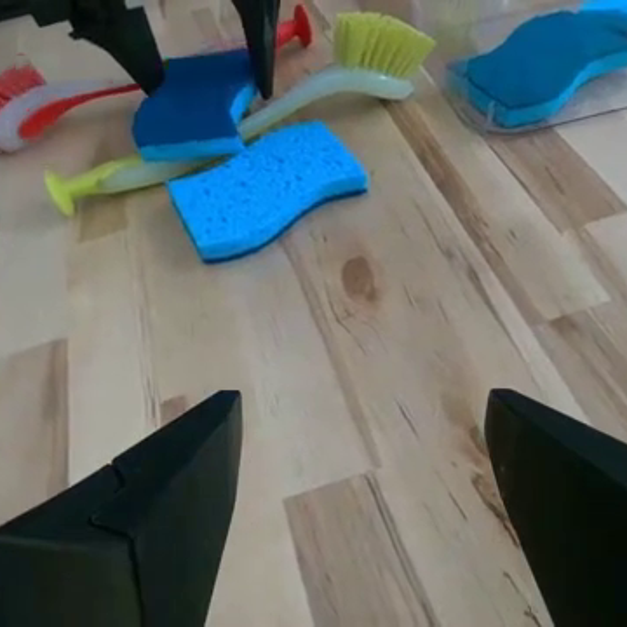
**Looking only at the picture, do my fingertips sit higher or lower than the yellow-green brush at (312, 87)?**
lower

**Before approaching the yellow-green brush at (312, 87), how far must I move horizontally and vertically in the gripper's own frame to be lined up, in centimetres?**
left: 1.5 cm / up: 6.5 cm

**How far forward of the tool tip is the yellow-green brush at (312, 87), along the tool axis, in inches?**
around 11.7 in

